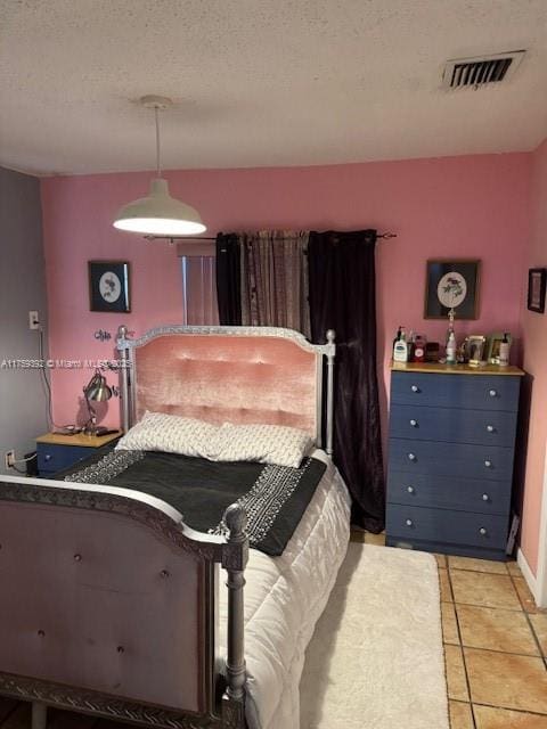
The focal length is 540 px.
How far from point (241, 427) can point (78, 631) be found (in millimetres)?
1829

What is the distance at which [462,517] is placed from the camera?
323 cm

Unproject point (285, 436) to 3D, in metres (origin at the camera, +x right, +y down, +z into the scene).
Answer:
(0.07, 0.43, 3.23)

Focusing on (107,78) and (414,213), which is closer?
(107,78)

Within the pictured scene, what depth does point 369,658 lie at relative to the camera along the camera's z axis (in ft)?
7.73

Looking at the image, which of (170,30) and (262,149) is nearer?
(170,30)

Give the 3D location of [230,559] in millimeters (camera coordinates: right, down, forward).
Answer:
(-115, 525, 1449)

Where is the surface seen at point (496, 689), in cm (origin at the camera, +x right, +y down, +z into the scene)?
(91, 132, 219)

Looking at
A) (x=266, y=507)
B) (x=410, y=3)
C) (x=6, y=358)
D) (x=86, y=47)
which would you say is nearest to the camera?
(x=410, y=3)

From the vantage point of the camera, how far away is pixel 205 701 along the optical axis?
151 cm

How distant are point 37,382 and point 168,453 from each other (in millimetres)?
1387

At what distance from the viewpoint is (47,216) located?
3.99 metres

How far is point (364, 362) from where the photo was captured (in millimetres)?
3492

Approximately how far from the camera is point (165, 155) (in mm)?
3314

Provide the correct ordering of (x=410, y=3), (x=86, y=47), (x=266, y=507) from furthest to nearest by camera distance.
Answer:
(x=266, y=507) → (x=86, y=47) → (x=410, y=3)

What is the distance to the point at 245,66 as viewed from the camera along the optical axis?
194 cm

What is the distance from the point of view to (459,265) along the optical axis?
3375mm

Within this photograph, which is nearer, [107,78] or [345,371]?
[107,78]

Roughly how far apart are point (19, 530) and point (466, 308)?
2.79m

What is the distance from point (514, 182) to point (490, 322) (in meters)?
0.85

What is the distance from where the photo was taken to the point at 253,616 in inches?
71.4

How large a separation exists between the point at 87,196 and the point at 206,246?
1.01m

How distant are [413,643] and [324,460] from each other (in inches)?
44.8
